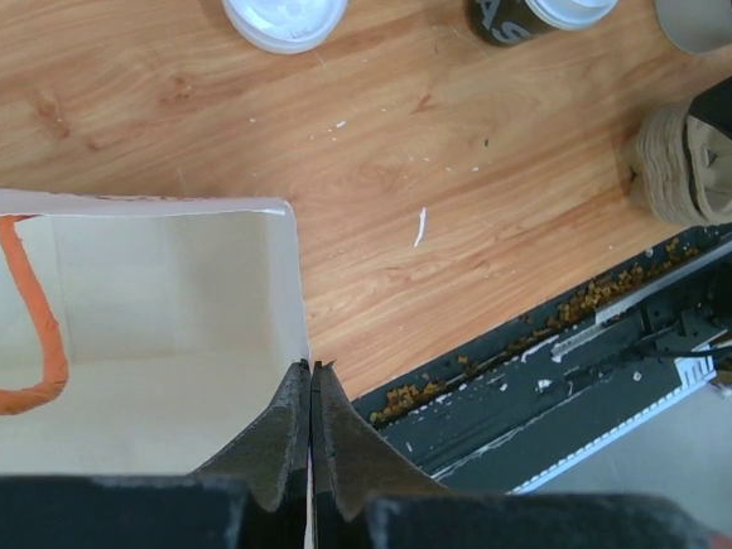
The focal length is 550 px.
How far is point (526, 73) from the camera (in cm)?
47.5
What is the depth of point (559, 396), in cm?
51.8
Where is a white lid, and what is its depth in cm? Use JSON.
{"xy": [285, 25], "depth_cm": 39.0}
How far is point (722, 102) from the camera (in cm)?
35.1
